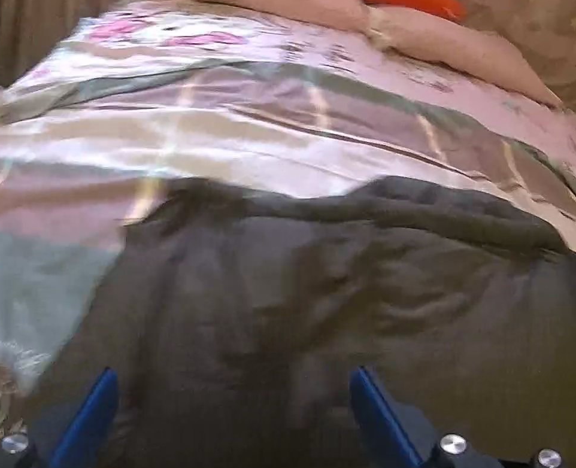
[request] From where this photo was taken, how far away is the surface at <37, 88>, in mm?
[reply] 475 mm
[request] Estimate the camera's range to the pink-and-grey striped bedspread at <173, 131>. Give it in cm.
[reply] 44.2 cm
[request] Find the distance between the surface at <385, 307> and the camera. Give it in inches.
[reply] 7.4 in
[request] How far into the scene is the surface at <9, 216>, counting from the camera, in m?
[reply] 0.312 m
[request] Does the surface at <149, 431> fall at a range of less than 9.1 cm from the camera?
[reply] nope
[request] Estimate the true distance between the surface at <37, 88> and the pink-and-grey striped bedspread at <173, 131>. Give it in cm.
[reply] 29.1 cm
